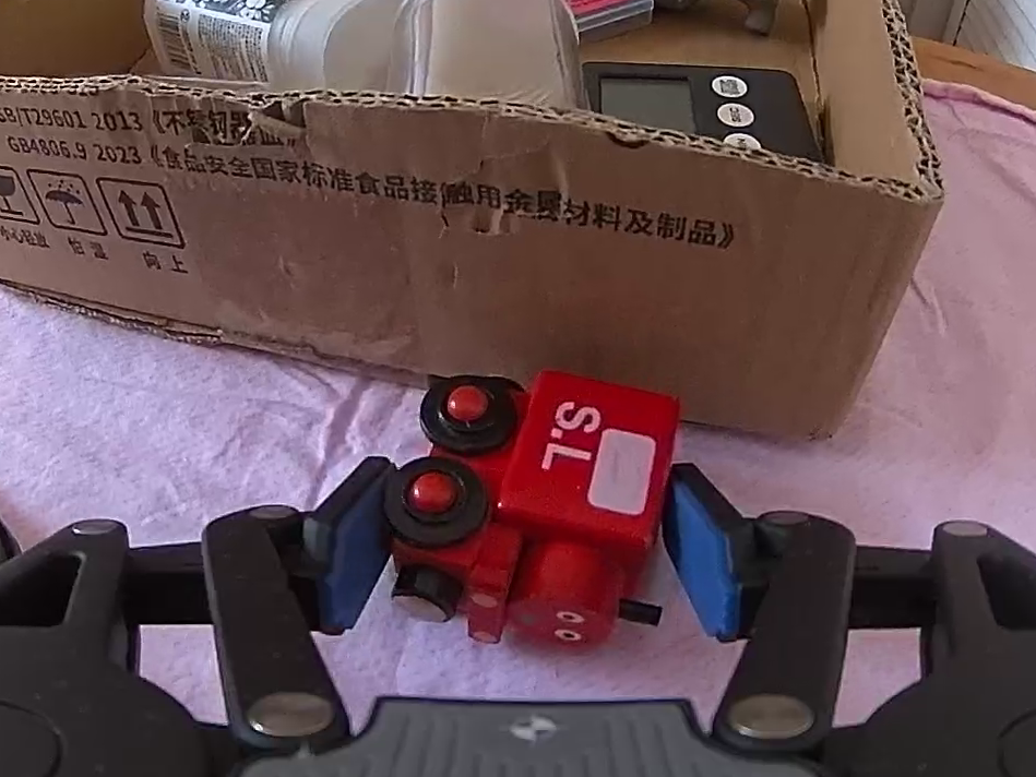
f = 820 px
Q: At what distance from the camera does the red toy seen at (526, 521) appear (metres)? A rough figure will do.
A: Roughly 0.13 metres from the viewpoint.
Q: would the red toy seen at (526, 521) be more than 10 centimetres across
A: No.
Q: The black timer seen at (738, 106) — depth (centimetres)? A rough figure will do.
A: Somewhere near 23 centimetres.
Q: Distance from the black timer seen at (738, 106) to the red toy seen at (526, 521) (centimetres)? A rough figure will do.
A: Around 15 centimetres.
